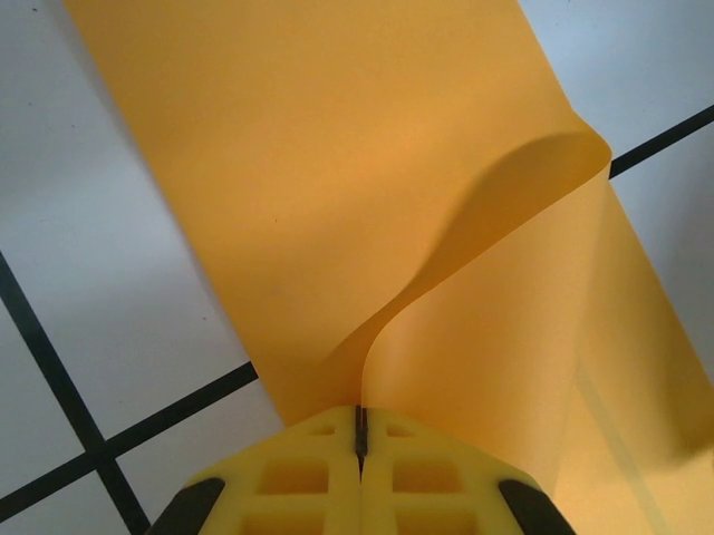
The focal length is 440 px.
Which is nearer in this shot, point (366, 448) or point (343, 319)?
point (366, 448)

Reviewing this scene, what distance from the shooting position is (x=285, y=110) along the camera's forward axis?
0.10 m

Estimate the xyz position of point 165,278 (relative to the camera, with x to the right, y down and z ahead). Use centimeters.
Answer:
(-3.9, 0.2, 9.1)

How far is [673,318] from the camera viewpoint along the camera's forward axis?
0.370ft

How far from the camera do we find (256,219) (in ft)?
0.31

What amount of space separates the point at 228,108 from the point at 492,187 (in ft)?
0.21

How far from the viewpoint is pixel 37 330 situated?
0.281 ft

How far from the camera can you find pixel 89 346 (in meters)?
0.09

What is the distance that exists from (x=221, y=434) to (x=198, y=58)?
0.263 ft

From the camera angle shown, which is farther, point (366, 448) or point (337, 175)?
point (337, 175)

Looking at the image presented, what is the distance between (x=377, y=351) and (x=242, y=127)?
0.187 ft

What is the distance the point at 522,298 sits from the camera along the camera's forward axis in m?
0.10

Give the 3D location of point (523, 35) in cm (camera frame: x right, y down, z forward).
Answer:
(4.3, -5.9, 11.1)

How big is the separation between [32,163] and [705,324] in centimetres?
16.3

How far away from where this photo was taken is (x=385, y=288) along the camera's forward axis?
0.324 feet

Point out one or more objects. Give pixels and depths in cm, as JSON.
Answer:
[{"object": "paper", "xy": [336, 167], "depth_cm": 9.9}]

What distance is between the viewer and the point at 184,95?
0.09 metres
